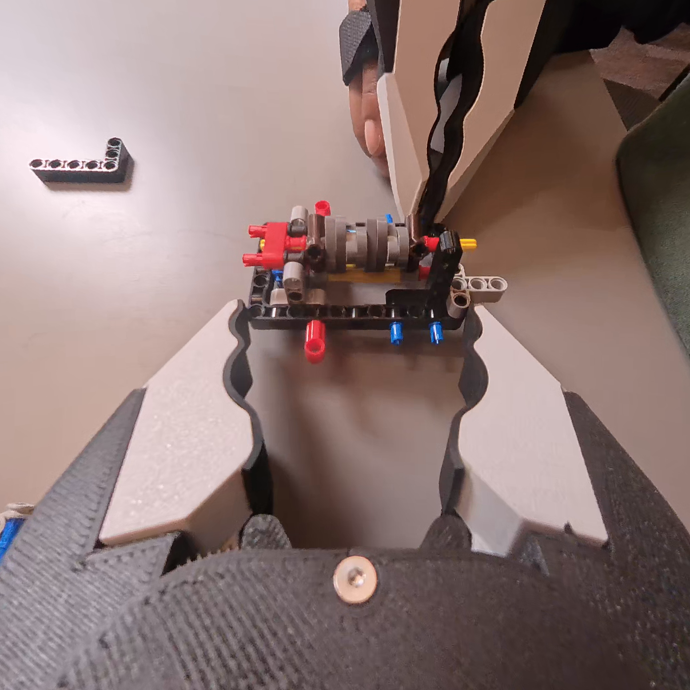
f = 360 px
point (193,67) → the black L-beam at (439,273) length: 8.5 inches
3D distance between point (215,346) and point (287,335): 2.4 inches
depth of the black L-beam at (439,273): 5.2 inches
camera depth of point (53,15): 8.9 inches
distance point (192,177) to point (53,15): 6.3 inches
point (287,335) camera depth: 6.5 inches
